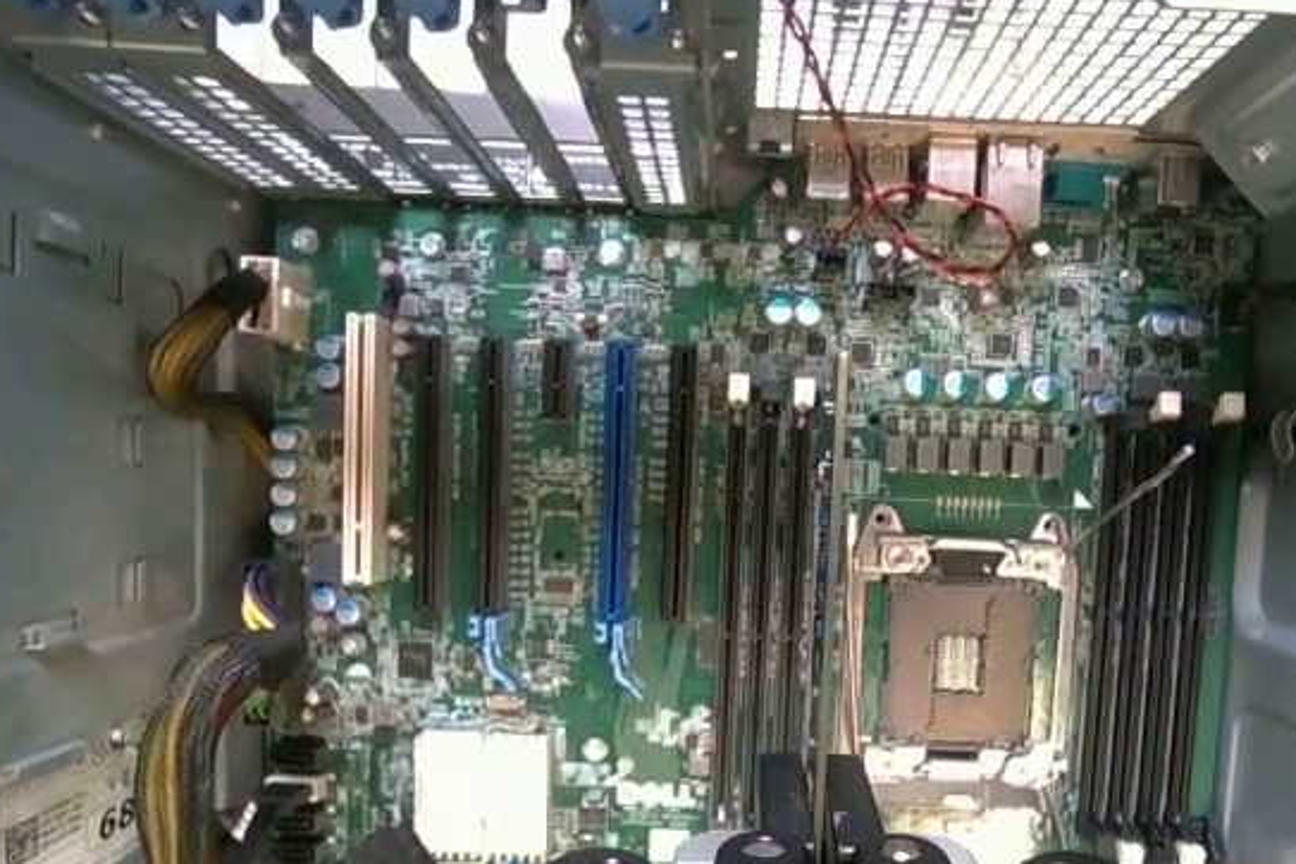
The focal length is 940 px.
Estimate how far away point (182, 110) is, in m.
0.23
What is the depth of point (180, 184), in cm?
26.6
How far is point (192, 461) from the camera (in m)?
0.28
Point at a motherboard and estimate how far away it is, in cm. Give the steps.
Pixel: (655, 502)
Edges: (275, 537), (1227, 515)
Size in the image = √((1227 - 275)² + (537 - 515)²) = 952 px
Real size ≈ 31.8 cm
Depth = focal length × real size / size in the image = 940 × 31.8 / 952 = 31.4 cm
